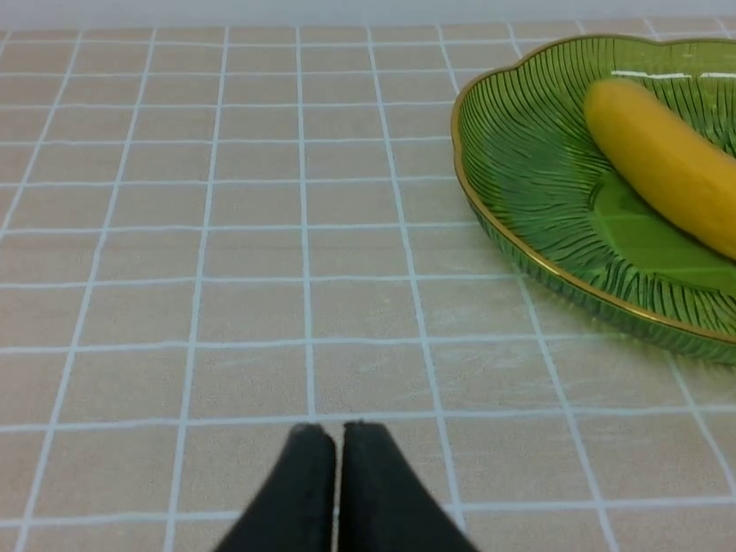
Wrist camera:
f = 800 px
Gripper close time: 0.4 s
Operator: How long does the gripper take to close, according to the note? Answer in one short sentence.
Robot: The gripper takes 0.4 s to close.
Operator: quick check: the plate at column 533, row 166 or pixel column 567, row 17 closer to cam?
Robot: The plate at column 533, row 166.
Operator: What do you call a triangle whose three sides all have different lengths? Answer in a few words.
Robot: A scalene triangle
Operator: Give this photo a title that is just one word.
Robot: Tabletop
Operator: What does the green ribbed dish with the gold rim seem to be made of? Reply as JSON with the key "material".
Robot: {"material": "glass"}
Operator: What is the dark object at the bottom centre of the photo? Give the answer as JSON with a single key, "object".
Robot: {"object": "gripper"}
